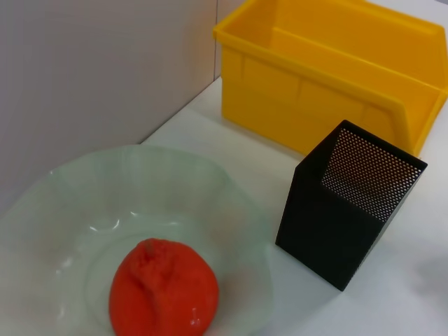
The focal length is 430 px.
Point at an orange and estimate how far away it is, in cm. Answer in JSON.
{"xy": [164, 295], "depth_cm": 29.6}
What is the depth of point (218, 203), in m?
0.379
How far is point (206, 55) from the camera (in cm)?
50.4
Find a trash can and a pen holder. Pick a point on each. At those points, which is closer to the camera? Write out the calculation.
Trash can: pixel (329, 63), depth ≈ 50.4 cm
Pen holder: pixel (350, 203), depth ≈ 29.5 cm
Compare the depths: 29.5 < 50.4
Answer: pen holder
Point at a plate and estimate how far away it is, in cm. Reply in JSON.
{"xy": [71, 203], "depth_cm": 37.6}
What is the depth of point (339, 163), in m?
0.374
